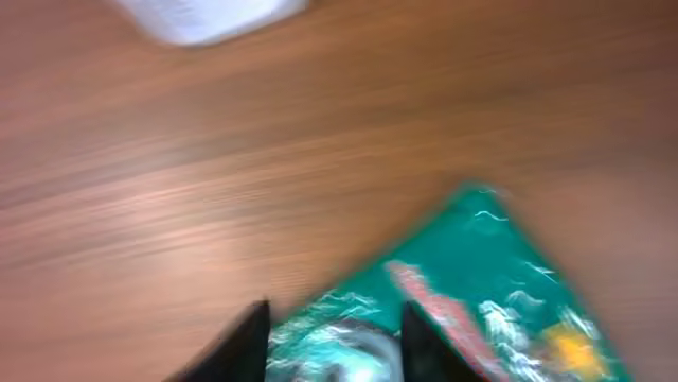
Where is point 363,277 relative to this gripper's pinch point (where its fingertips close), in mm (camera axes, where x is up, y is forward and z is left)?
(-14, 98, -16)

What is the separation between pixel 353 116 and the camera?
20.7 centimetres

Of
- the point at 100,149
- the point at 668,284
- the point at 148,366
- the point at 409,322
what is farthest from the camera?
the point at 100,149

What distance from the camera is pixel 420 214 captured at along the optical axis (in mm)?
195

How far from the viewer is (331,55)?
0.697ft

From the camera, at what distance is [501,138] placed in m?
0.191

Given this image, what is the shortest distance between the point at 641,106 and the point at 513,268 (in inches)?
4.29

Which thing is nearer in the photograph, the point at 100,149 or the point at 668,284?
the point at 668,284

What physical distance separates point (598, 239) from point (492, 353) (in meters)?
0.081

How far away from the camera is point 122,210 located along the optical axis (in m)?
0.228

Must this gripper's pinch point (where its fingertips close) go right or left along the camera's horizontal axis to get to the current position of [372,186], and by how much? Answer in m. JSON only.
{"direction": "right", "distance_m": 0.022}

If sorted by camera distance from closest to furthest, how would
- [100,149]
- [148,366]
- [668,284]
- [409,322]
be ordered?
[409,322] < [668,284] < [148,366] < [100,149]

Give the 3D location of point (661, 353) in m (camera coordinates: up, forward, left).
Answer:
(-0.080, 0.168, -0.160)

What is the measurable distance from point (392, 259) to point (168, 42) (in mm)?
206

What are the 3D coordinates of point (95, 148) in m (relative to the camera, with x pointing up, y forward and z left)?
(0.029, 0.236, 0.166)

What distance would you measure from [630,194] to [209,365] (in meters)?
0.213

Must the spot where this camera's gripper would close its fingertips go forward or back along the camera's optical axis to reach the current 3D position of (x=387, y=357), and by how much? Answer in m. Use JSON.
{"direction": "forward", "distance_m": 0.085}

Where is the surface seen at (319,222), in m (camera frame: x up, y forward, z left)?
(-0.019, 0.204, 0.010)

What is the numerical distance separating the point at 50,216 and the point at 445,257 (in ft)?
0.870

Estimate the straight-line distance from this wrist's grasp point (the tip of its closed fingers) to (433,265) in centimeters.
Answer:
10.7

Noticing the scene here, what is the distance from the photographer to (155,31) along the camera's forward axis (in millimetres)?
236

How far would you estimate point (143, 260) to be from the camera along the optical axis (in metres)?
0.223

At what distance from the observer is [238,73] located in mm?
222

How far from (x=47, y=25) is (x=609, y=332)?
411mm

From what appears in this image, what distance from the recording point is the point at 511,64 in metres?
0.193

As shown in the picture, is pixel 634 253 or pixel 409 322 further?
pixel 634 253
